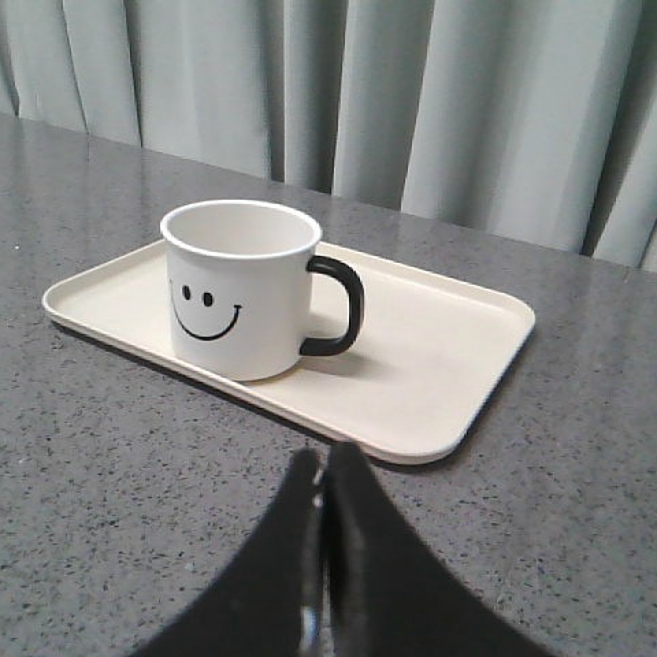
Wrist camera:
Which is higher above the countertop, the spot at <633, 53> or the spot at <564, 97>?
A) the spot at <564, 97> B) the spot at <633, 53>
B)
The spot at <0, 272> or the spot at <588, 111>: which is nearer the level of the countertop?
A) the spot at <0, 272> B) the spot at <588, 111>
A)
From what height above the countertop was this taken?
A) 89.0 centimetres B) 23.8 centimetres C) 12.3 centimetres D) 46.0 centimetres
B)
